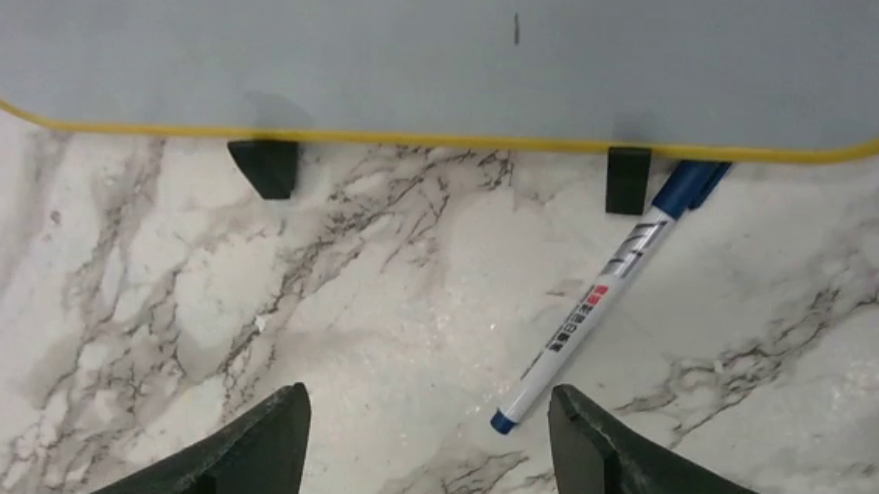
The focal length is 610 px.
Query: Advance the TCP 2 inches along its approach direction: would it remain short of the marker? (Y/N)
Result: Y.
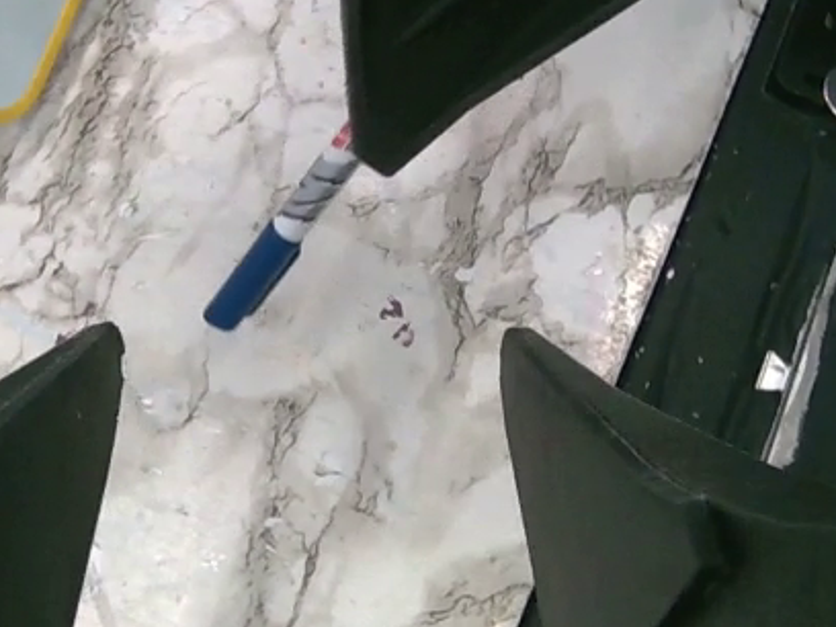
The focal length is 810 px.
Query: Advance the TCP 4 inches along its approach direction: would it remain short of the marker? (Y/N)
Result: N.
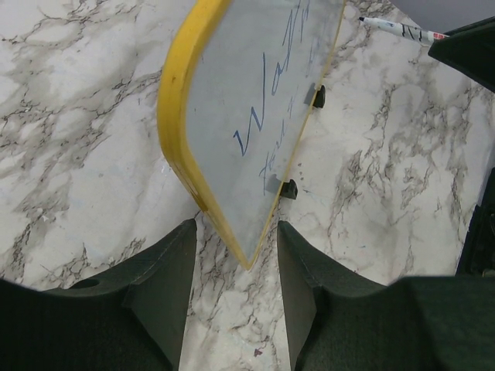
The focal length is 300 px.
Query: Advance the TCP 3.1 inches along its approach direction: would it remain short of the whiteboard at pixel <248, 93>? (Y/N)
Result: N.
